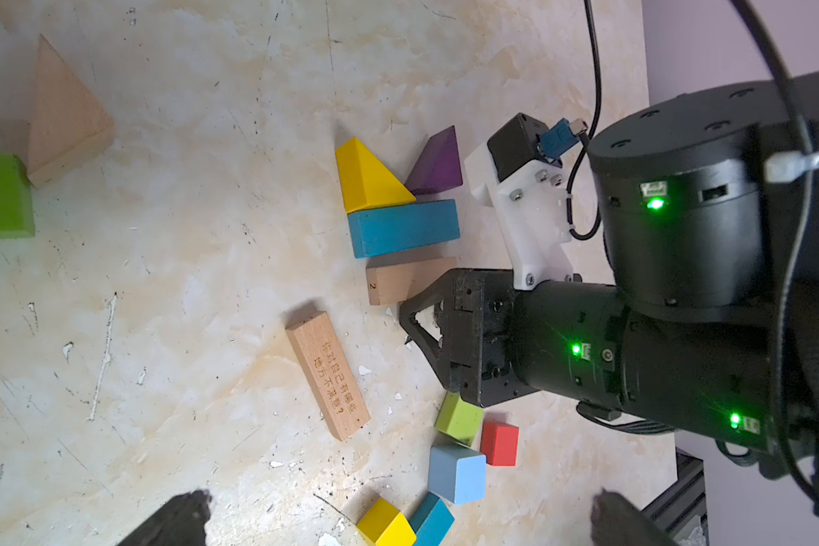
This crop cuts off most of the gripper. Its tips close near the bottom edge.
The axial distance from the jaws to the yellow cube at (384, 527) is 0.110 m.
